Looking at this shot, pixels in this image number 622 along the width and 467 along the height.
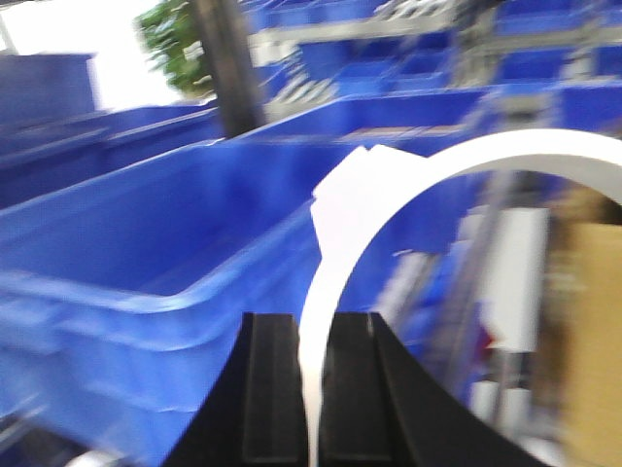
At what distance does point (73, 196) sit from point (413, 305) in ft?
1.346

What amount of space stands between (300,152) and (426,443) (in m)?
0.606

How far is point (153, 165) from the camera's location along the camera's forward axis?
633 millimetres

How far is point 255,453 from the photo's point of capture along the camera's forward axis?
0.071m

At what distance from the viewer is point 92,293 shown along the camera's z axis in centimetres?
28.4

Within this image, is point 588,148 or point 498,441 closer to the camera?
point 498,441

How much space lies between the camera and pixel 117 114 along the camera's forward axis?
4.044 feet

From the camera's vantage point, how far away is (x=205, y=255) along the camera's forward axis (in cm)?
71.3

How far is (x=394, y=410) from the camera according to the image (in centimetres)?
7.8

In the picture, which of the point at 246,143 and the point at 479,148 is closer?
the point at 479,148

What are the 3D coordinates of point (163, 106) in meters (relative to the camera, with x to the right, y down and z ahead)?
(-0.399, -0.295, 1.279)

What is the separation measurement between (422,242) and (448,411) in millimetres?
599

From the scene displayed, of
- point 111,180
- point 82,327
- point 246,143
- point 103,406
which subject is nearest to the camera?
point 82,327

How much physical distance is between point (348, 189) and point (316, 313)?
0.147 feet

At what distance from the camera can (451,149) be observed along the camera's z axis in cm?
10.6

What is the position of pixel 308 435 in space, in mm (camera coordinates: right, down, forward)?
(-1, 38, 83)

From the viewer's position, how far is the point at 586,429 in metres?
0.300
